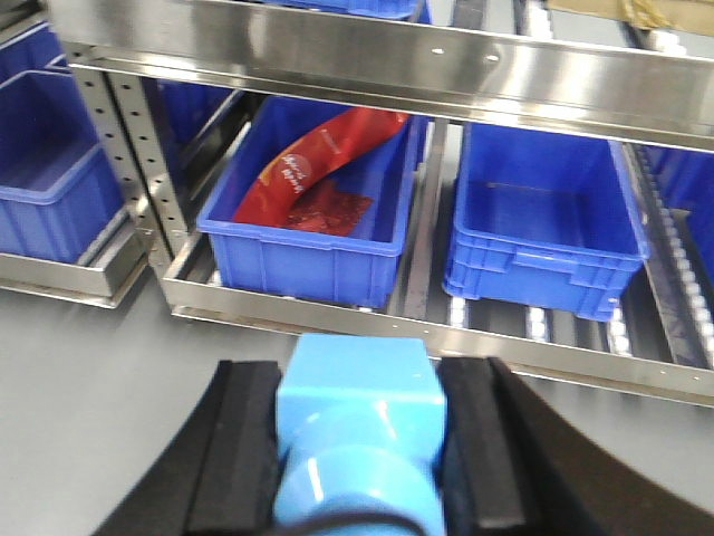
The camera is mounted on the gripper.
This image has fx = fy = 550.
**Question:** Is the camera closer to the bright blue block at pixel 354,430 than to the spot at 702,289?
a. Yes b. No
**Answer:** a

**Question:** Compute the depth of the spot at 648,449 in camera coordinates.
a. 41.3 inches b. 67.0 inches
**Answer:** a

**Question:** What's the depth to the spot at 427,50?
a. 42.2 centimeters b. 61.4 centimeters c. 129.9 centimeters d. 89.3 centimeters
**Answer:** b

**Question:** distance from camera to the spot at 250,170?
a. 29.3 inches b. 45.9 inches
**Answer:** b

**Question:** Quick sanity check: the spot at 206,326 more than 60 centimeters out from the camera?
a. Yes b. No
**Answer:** a

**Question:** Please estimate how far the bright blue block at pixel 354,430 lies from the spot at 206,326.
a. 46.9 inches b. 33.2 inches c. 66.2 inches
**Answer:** a

